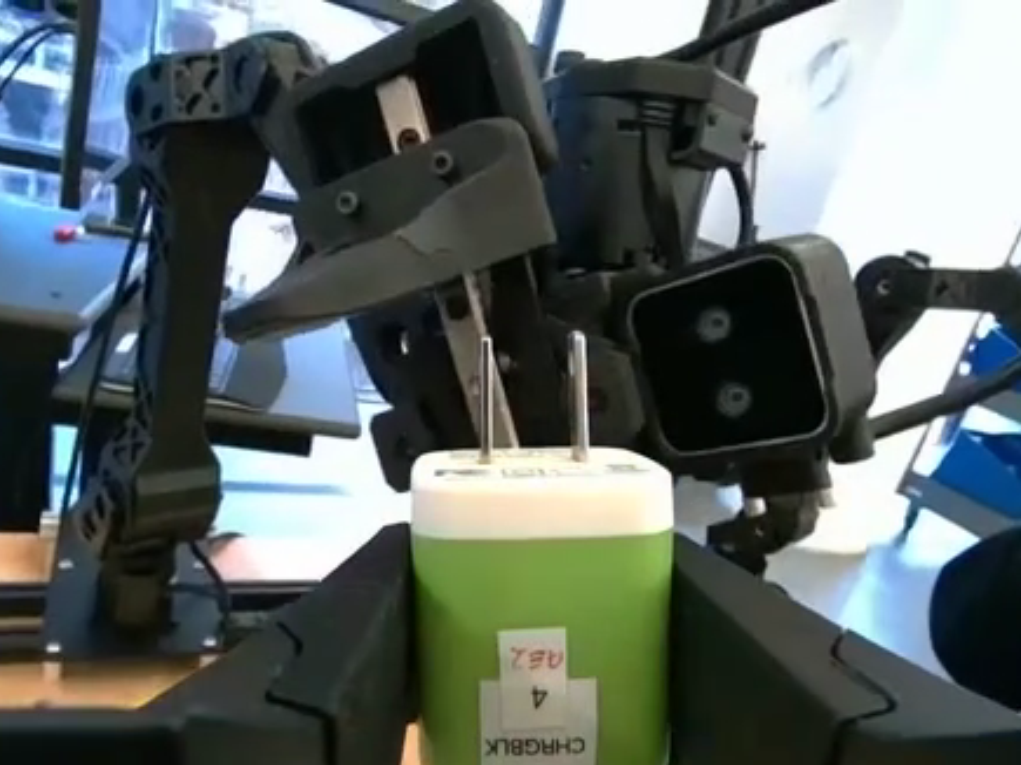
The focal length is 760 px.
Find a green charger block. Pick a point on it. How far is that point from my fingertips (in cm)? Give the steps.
Where the fingertips would meet: pixel (530, 562), depth ≈ 11.0 cm
Green charger block: pixel (538, 524), depth ≈ 8.9 cm
Ahead = object depth - fingertip depth = 8.9 - 11.0 = -2.1 cm
Right of the fingertips ≈ -0.1 cm
Down from the fingertips ≈ -0.8 cm
Straight-line distance = √(ahead² + right² + down²) = √((-2.1)² + (-0.1)² + (-0.8)²) = 2.2 cm
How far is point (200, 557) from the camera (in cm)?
61.7
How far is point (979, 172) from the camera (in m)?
3.066
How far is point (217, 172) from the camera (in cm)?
44.6
